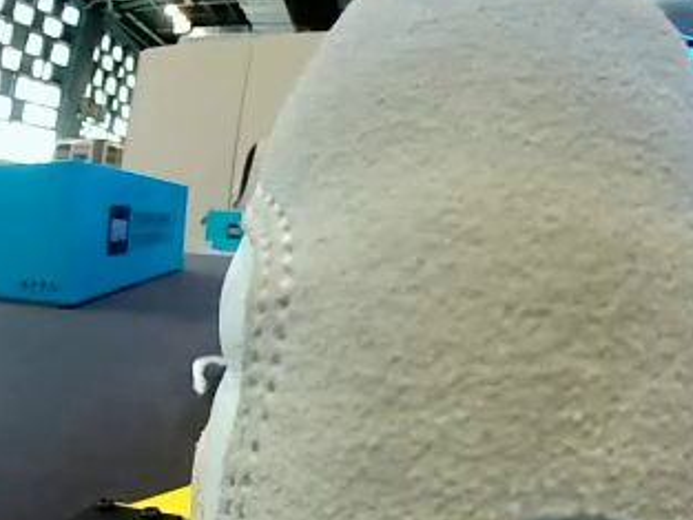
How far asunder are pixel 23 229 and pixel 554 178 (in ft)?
1.629

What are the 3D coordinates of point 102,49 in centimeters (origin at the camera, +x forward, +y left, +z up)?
(526.6, 335.7, 286.2)

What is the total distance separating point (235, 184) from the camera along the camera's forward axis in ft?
8.034

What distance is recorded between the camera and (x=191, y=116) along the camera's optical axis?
2484 millimetres

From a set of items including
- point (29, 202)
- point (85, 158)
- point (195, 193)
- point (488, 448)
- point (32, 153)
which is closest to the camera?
point (488, 448)

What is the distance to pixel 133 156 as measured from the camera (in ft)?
8.462

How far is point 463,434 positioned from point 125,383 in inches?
9.69

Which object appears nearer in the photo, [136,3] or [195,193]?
[195,193]

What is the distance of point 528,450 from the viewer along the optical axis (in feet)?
0.138

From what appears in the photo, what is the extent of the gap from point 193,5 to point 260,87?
13.644ft

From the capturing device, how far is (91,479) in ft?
0.464

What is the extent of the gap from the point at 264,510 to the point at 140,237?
582 mm

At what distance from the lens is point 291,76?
237.0 cm

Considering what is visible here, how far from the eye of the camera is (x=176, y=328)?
0.372m

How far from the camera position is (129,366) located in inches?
10.65

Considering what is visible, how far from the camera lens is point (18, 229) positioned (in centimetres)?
39.5

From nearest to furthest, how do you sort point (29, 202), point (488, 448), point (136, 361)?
point (488, 448) < point (136, 361) < point (29, 202)

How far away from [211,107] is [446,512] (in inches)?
105.79

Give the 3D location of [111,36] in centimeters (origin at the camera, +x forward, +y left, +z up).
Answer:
(532.7, 329.2, 308.2)

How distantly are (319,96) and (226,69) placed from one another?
268.6 centimetres

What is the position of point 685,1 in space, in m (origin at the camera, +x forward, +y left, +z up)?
(0.338, -0.335, 0.286)

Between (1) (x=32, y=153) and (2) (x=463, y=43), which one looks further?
(1) (x=32, y=153)
